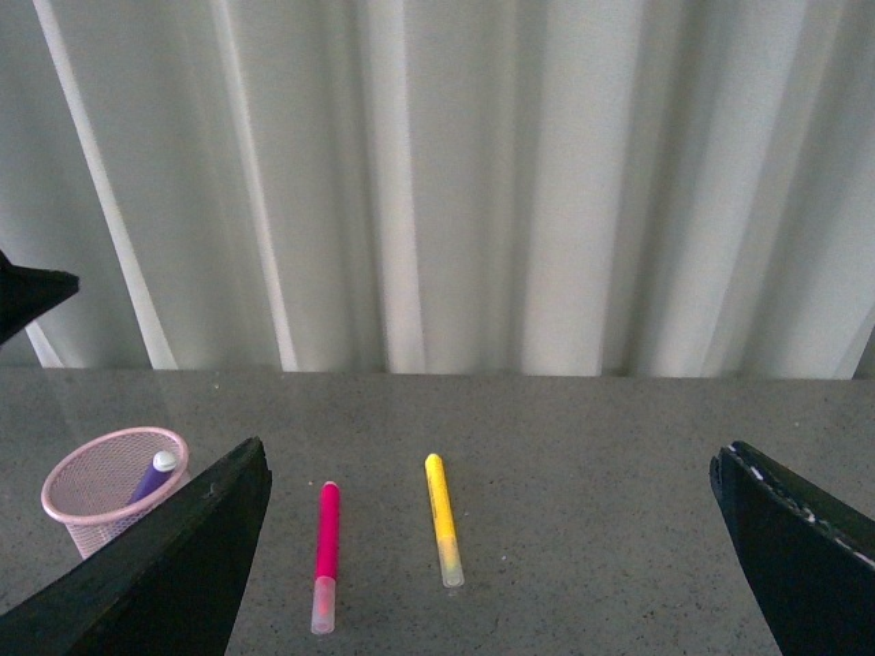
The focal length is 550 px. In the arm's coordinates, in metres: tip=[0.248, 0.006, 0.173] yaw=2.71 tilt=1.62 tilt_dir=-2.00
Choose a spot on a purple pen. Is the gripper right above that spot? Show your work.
Purple pen: pixel (155, 472)
Where the gripper would land: below the image
Gap right in the image ~ -0.207 m
Gap up in the image ~ 0.208 m
Image right, in the arm's axes = (cos(yaw), sin(yaw)) = (cos(2.71), sin(2.71)) = (-0.908, 0.418)
Image up, in the arm's axes = (-sin(yaw), cos(yaw)) = (-0.418, -0.908)
Move = gap right * image right + gap up * image up = -0.207 * (-0.908, 0.418) + 0.208 * (-0.418, -0.908) = (0.101, -0.275) m
Target = tip + move = (0.248, 0.006) + (0.101, -0.275) = (0.349, -0.269) m
Length of the move = sqrt(0.101**2 + (-0.275)**2) = 0.293 m
Lined up (within 0.02 m)? 0.293 >= 0.02, so no
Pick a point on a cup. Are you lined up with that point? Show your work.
Cup: pixel (111, 481)
Where the gripper would land: below the image
Gap right in the image ~ -0.252 m
Gap up in the image ~ 0.221 m
Image right, in the arm's axes = (cos(yaw), sin(yaw)) = (cos(2.71), sin(2.71)) = (-0.908, 0.418)
Image up, in the arm's axes = (-sin(yaw), cos(yaw)) = (-0.418, -0.908)
Move = gap right * image right + gap up * image up = -0.252 * (-0.908, 0.418) + 0.221 * (-0.418, -0.908) = (0.136, -0.306) m
Target = tip + move = (0.248, 0.006) + (0.136, -0.306) = (0.384, -0.300) m
Length of the move = sqrt(0.136**2 + (-0.306)**2) = 0.335 m
Lined up (within 0.02 m)? 0.335 >= 0.02, so no
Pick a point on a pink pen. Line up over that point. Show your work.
Pink pen: pixel (324, 550)
Where the gripper would land: below the image
Gap right in the image ~ -0.102 m
Gap up in the image ~ 0.217 m
Image right, in the arm's axes = (cos(yaw), sin(yaw)) = (cos(2.71), sin(2.71)) = (-0.908, 0.418)
Image up, in the arm's axes = (-sin(yaw), cos(yaw)) = (-0.418, -0.908)
Move = gap right * image right + gap up * image up = -0.102 * (-0.908, 0.418) + 0.217 * (-0.418, -0.908) = (0.002, -0.240) m
Target = tip + move = (0.248, 0.006) + (0.002, -0.240) = (0.250, -0.234) m
Length of the move = sqrt(0.002**2 + (-0.240)**2) = 0.240 m
Already lined up (within 0.02 m)? 0.240 >= 0.02, so no
